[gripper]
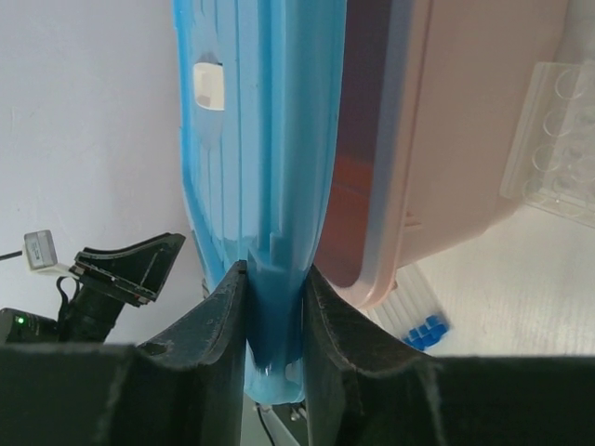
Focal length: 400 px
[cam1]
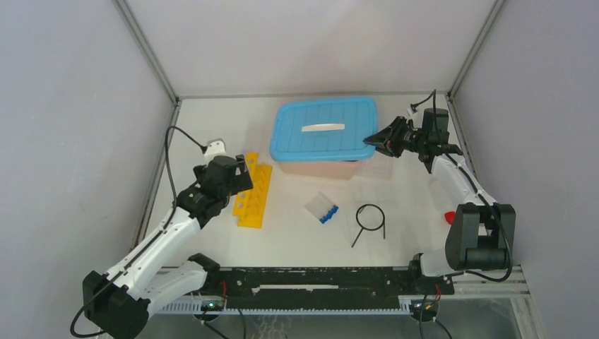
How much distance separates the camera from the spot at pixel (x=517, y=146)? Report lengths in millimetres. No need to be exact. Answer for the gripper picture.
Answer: About 240 mm
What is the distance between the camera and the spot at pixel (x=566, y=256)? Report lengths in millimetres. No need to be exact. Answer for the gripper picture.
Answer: About 249 mm
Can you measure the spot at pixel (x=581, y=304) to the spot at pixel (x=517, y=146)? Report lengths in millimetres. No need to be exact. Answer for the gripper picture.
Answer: About 103 mm
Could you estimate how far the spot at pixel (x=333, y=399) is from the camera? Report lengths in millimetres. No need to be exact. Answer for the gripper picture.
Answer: About 73 mm
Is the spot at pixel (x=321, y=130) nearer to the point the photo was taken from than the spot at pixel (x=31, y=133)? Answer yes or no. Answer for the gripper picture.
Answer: Yes
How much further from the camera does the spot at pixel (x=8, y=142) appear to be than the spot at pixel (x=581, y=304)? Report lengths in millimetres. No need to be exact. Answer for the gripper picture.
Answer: About 467 mm
